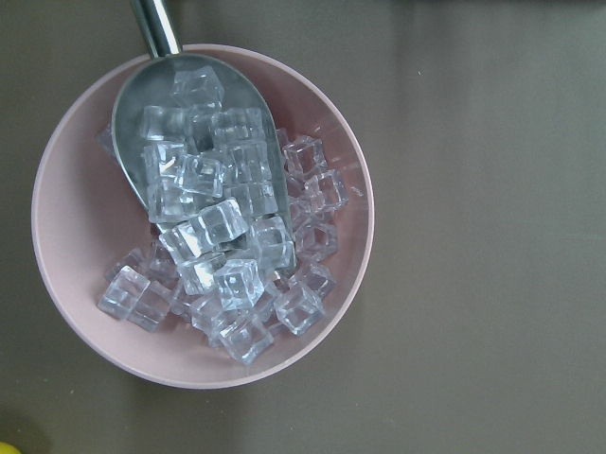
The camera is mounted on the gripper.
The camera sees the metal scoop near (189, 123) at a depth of 0.266 m.
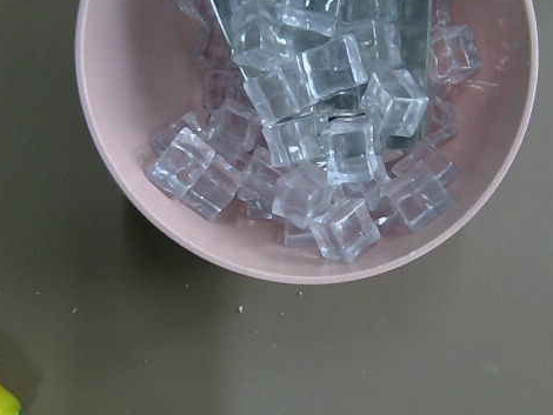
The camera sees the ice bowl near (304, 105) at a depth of 0.247 m.
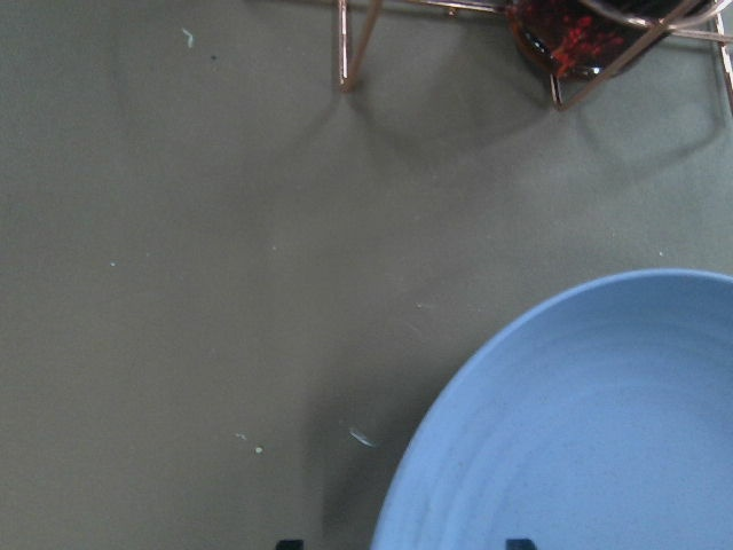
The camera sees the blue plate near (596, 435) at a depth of 0.195 m.
